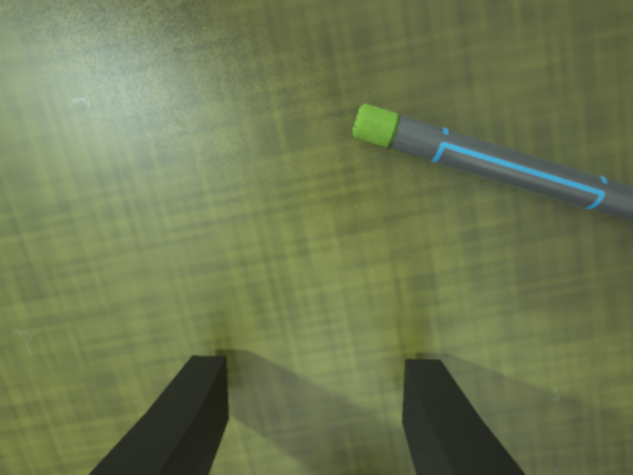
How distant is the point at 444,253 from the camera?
119 mm

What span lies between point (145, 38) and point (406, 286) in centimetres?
9.6

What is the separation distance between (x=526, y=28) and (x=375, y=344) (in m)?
0.093

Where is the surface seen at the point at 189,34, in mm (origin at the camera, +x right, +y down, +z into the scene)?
(-32, -52, 109)

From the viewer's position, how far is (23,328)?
129mm

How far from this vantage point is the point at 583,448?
0.429 feet

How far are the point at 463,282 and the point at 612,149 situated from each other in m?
0.051

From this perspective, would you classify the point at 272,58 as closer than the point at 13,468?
Yes

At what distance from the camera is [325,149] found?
114 millimetres

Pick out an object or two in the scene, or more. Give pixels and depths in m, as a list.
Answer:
- pen (494, 161): 0.105 m

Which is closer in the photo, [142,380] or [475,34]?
[475,34]

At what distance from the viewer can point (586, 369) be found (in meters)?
0.125

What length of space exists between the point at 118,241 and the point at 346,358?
2.93 inches

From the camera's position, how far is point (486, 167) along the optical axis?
4.16 inches

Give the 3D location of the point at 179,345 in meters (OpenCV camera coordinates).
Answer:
(-0.041, 0.033, 0.128)

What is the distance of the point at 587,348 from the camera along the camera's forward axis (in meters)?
0.124

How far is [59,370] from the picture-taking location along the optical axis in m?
0.132
